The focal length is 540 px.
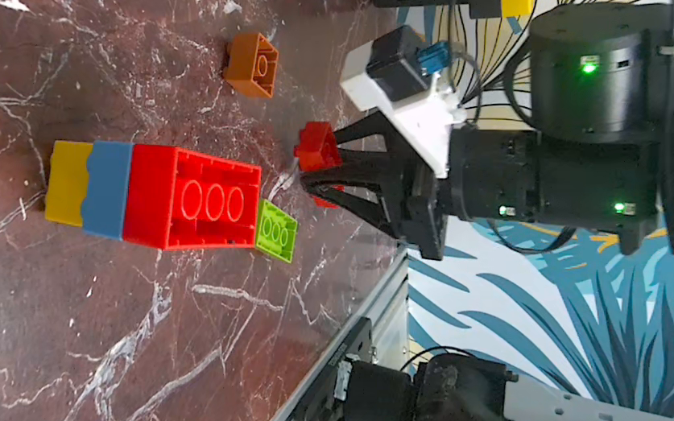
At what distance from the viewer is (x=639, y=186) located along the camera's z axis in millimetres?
379

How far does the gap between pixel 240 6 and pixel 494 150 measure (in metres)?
0.188

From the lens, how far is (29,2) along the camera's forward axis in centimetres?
19.0

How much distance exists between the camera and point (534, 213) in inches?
15.75

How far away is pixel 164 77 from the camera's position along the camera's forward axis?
0.285 meters

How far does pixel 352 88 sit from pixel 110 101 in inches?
6.37

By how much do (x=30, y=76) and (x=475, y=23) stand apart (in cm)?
67.7

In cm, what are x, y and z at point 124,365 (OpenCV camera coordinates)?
(-11.1, 7.6, 28.0)

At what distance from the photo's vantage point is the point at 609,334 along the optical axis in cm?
83.1

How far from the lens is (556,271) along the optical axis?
831 mm

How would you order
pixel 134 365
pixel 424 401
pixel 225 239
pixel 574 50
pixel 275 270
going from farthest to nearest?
pixel 424 401
pixel 275 270
pixel 574 50
pixel 134 365
pixel 225 239

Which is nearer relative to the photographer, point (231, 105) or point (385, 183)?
point (231, 105)

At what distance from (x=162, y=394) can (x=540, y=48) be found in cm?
28.8

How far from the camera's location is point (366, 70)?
342 millimetres

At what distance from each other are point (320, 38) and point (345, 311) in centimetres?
27.8

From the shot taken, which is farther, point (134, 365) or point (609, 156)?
point (609, 156)

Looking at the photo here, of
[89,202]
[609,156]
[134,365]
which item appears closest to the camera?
[89,202]

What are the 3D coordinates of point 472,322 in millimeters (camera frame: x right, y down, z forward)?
(171, 137, 890)

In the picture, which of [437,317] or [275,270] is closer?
[275,270]

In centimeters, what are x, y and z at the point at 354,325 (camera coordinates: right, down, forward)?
(1.0, 11.5, 66.5)

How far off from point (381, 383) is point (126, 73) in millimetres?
414

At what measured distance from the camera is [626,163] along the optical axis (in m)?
0.378

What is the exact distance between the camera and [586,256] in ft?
2.665
